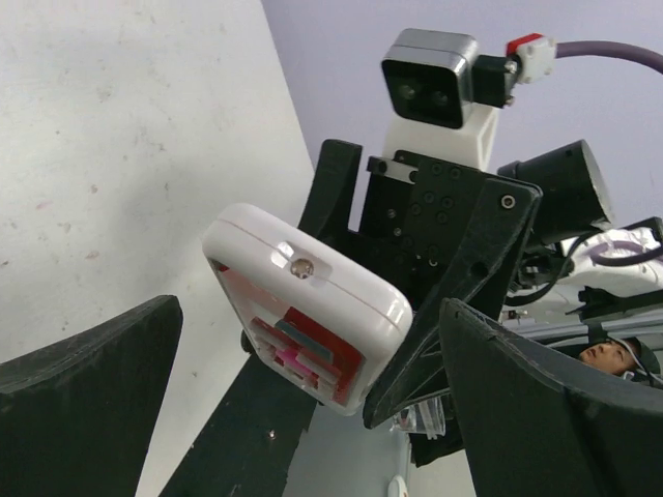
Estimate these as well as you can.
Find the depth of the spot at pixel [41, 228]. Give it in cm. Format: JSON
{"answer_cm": 24.5}
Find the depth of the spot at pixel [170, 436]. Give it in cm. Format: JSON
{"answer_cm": 30.7}
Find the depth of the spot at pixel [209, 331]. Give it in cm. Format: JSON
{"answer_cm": 37.7}
